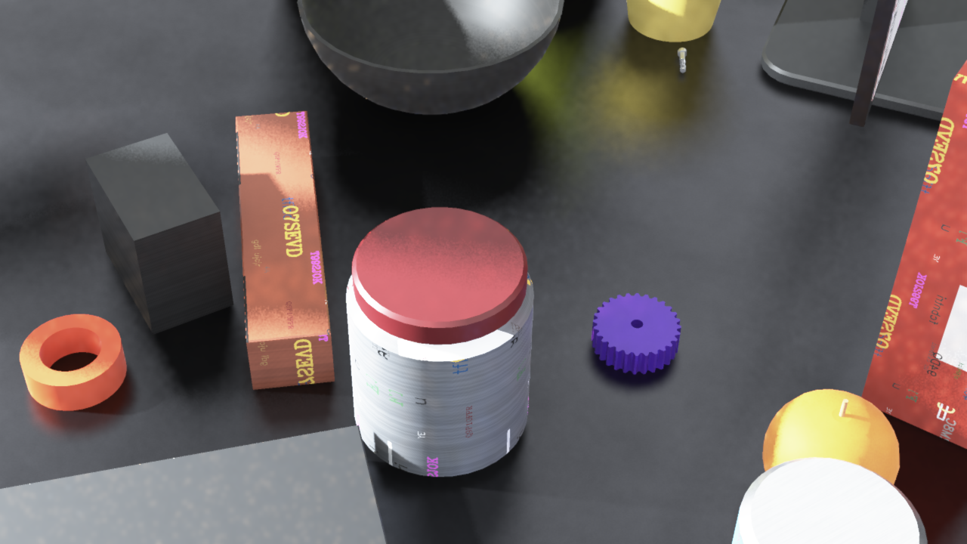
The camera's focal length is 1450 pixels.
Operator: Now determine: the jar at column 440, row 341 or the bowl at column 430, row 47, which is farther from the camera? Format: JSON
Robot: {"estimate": "bowl"}
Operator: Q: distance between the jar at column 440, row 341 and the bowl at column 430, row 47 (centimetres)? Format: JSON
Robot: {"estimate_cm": 38.1}
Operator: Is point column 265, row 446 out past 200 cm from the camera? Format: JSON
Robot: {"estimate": false}
